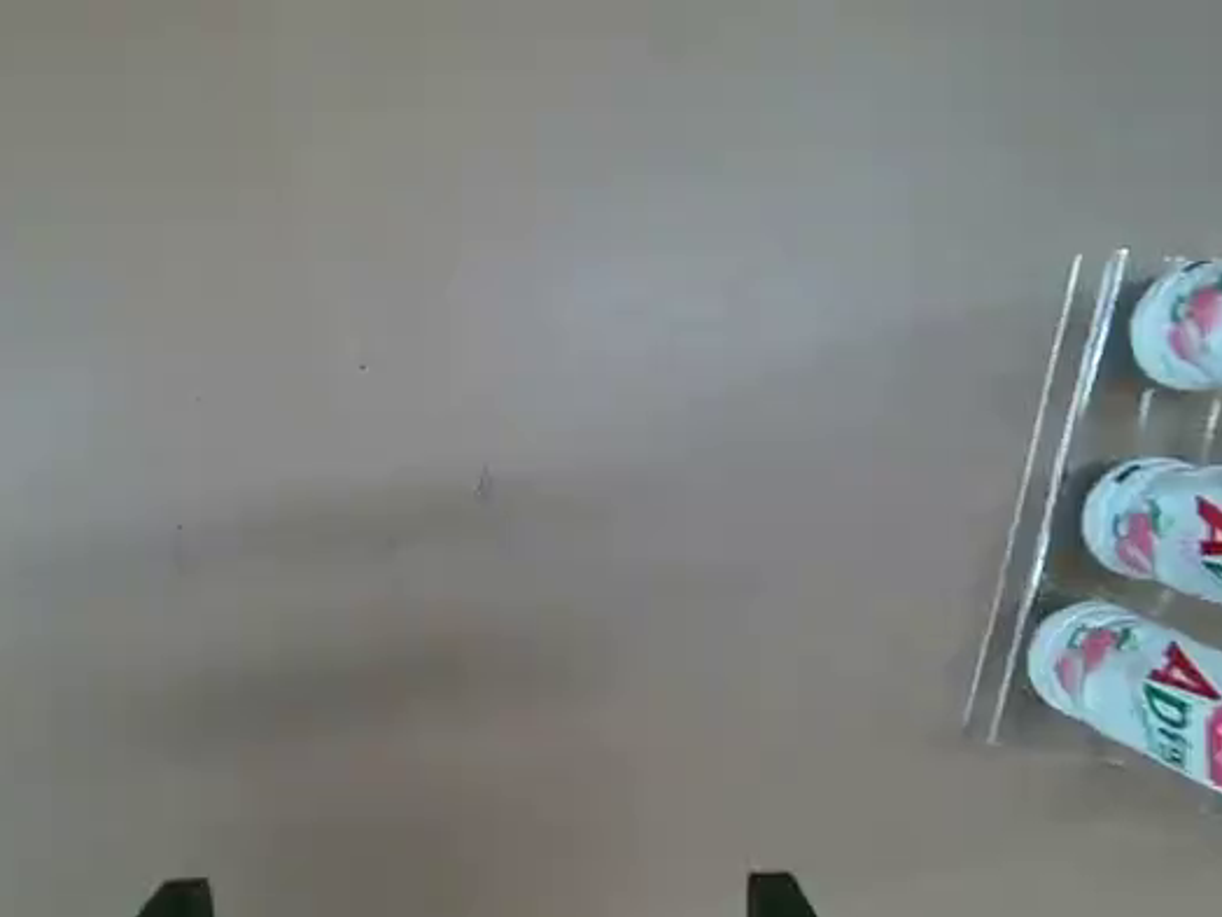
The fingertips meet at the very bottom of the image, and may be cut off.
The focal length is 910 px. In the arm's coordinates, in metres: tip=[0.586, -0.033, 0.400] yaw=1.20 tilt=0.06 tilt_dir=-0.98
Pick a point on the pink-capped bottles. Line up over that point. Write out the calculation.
Pink-capped bottles: pixel (1206, 533)
Where the gripper would land: (550, 546)
Gap right in the picture ≈ 0.307 m
Gap up in the picture ≈ 0.021 m
Picture right, in the arm's axes = (cos(yaw), sin(yaw)) = (cos(1.20), sin(1.20)) = (0.362, 0.932)
Picture up, in the arm's axes = (-sin(yaw), cos(yaw)) = (-0.932, 0.362)
Move = gap right × picture right + gap up × picture up = 0.307 × (0.362, 0.932) + 0.021 × (-0.932, 0.362) = (0.092, 0.294) m
Goal = tip + move = (0.586, -0.033) + (0.092, 0.294) = (0.678, 0.261) m
Length of the move = √(0.092² + 0.294²) = 0.308 m
Already lined up (within 0.02 m)? 0.308 ≥ 0.02, so no
